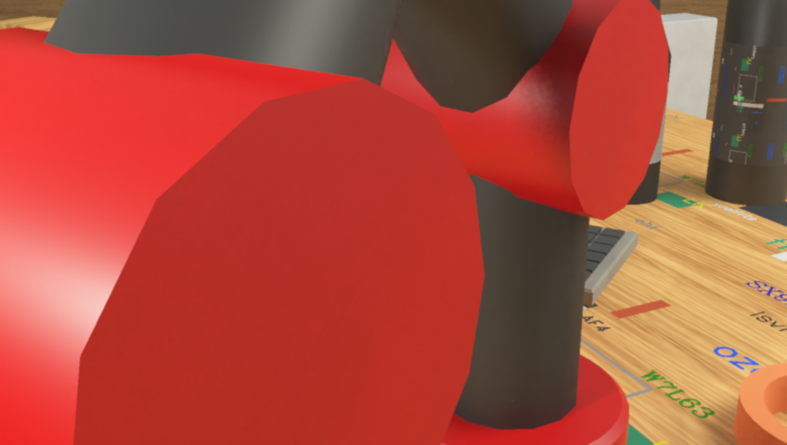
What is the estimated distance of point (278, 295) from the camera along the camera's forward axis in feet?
0.434

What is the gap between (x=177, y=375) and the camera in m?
0.120

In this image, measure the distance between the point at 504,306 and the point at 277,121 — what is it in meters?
0.287

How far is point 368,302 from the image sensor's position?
15.1cm

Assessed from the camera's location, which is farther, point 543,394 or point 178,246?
point 543,394

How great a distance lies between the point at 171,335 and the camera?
0.117m

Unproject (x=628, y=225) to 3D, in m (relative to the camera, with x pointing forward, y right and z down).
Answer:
(0.776, 0.211, 0.003)

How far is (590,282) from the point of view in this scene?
2.069 feet

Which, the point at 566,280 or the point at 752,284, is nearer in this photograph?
the point at 566,280

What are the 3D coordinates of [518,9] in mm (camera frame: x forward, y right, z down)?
(322, 46, -79)

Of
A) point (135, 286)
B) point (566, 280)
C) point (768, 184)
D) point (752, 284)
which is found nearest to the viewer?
point (135, 286)

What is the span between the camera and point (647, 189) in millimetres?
825

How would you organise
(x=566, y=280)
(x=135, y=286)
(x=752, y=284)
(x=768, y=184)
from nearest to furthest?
(x=135, y=286) → (x=566, y=280) → (x=752, y=284) → (x=768, y=184)

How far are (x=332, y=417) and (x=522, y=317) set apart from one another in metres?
0.260

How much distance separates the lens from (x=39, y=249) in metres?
0.119

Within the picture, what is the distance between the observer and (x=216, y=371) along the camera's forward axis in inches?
4.94

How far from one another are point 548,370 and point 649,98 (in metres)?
0.135

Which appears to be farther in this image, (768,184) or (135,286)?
(768,184)

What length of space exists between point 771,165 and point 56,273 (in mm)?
800

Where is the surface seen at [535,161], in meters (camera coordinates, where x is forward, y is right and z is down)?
(0.351, 0.058, -0.025)

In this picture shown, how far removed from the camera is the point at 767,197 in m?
0.817

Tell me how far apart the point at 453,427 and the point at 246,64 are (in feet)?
1.007

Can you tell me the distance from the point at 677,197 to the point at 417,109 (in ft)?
2.451
